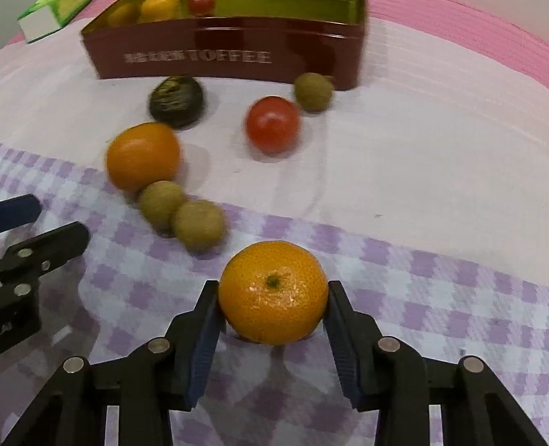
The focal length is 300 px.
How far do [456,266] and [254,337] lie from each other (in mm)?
105

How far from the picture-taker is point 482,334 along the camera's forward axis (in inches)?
4.48

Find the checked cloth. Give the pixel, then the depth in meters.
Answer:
[466,320], 0.118 meters

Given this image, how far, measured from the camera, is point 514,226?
0.448 ft

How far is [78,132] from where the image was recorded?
0.185 metres

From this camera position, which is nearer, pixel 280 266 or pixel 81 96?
pixel 280 266

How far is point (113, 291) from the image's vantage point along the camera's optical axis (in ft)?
0.433

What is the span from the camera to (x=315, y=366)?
114 mm

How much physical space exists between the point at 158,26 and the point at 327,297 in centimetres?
19.9

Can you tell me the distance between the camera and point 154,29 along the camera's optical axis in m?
0.163

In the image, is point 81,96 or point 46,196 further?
point 81,96

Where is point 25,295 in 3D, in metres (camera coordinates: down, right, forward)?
(0.027, -0.088, 0.075)

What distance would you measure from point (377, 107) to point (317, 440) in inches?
7.55

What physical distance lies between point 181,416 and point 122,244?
0.301ft

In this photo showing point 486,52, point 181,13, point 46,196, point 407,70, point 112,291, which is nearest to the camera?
point 112,291

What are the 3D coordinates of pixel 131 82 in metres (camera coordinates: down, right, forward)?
(-0.116, -0.119, 0.206)

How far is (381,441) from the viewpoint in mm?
47

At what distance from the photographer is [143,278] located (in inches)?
5.32
